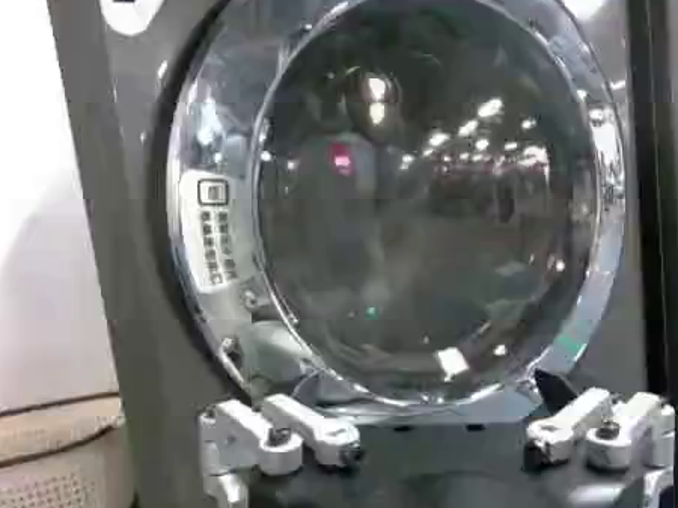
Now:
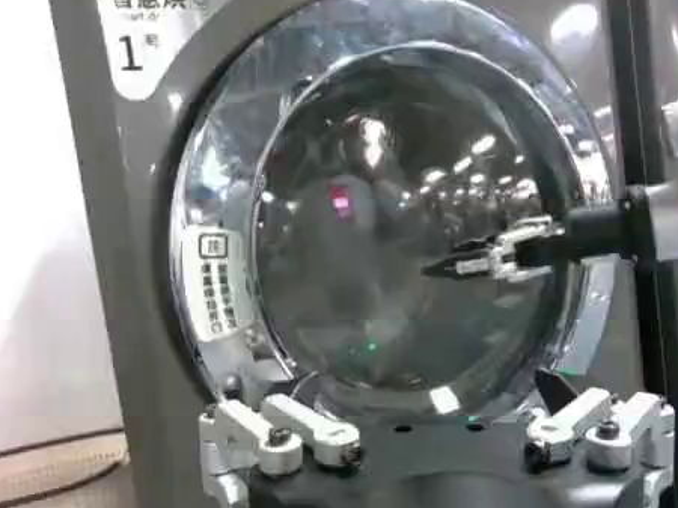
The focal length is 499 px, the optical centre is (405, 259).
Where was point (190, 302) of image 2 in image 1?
[189, 253]
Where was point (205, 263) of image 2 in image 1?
[205, 210]
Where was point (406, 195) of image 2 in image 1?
[408, 158]
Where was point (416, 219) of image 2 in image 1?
[419, 183]
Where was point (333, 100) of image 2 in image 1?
[335, 49]
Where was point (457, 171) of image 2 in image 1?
[462, 134]
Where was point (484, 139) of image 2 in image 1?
[493, 99]
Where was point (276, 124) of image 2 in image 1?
[275, 74]
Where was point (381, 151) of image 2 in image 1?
[385, 109]
